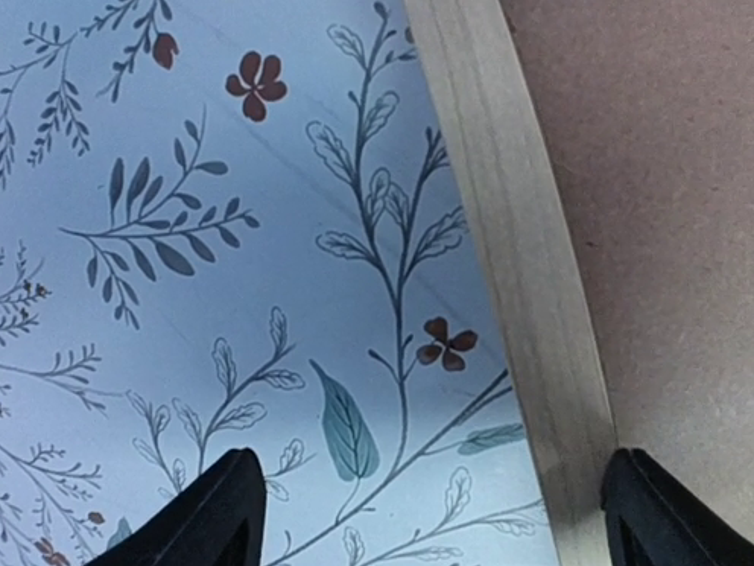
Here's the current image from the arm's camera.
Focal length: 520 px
### Robot, how far up or down in your own frame do you need to shift to line up with the wooden strip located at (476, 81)? Reply in plain English.
It's 7.0 cm up.

### Tell me the sideways offset of the wooden strip relative to the end effector. Reply in plain English.
Roughly 0.7 cm to the right.

### how far forward must the claw go to be level with the wooden strip
Reply in plain English.
3.2 cm in the pointing direction.

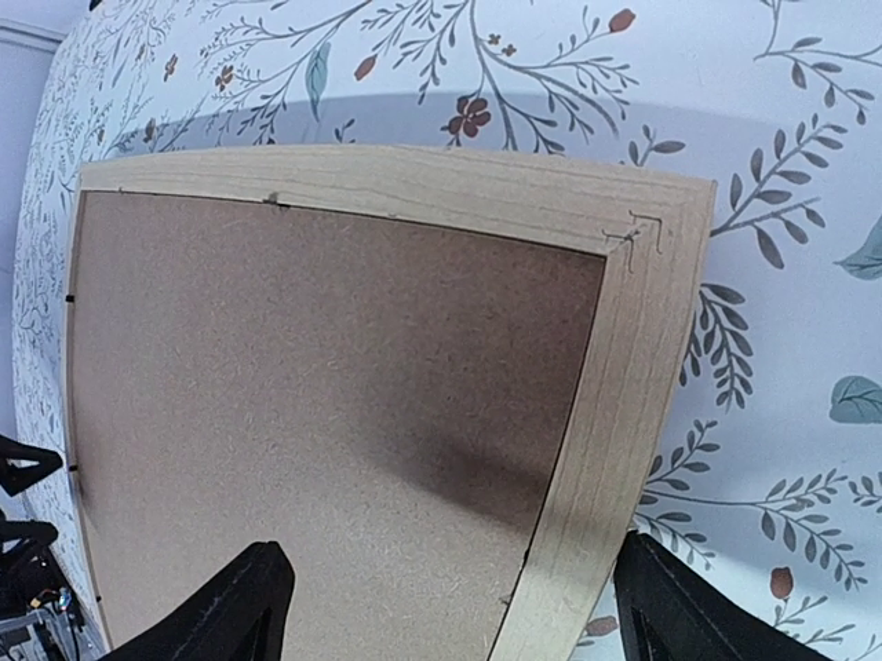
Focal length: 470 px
### Robot, how far up or down in your own frame do you need to shift to line up with the brown rectangular backing board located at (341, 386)? Reply in plain English.
It's 1.9 cm up.

### Tell me the sideways offset of the brown rectangular backing board relative to the end effector. Reply in plain English.
Roughly 2.9 cm to the left.

### how far forward must the claw go to be level with the brown rectangular backing board
Reply in plain English.
4.5 cm in the pointing direction.

